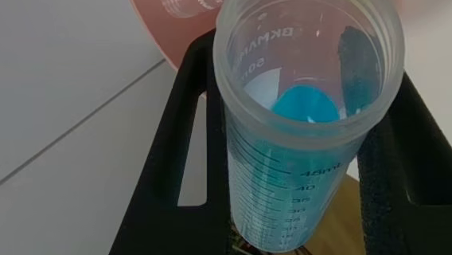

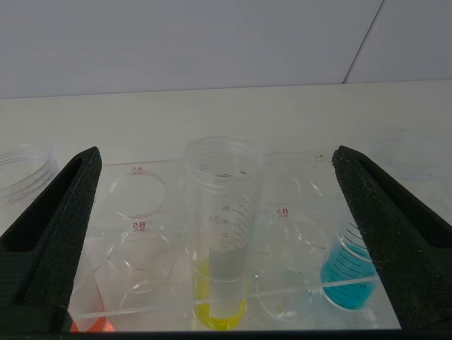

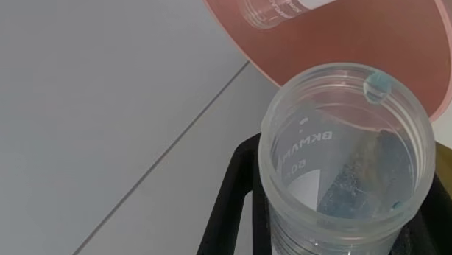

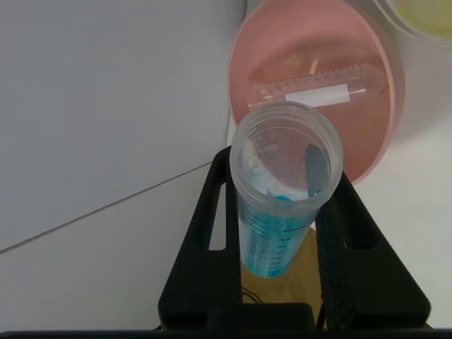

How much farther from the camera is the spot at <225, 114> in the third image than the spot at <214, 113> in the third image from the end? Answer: 8.1 centimeters
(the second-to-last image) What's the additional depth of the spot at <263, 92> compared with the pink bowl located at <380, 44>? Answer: roughly 22.6 centimeters
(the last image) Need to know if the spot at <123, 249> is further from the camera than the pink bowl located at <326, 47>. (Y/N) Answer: Y
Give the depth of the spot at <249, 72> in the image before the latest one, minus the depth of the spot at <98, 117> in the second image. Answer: 10.7 centimeters
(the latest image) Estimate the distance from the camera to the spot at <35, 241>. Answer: roughly 30.6 centimeters
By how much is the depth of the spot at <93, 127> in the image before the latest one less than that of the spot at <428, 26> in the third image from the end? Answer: 5.8 centimeters
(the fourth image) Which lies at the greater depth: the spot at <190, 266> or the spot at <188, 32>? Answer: the spot at <188, 32>
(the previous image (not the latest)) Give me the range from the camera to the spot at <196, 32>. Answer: roughly 37.2 centimeters
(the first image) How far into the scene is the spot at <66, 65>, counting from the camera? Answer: roughly 35.8 centimeters
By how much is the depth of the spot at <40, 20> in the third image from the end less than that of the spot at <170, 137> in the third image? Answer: 9.6 centimeters
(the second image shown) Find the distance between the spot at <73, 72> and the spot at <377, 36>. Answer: roughly 38.1 centimeters
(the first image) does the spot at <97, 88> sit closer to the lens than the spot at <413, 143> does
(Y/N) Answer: N
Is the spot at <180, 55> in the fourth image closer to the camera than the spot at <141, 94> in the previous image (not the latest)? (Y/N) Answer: Y
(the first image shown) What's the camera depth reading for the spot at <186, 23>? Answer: roughly 28.4 centimeters
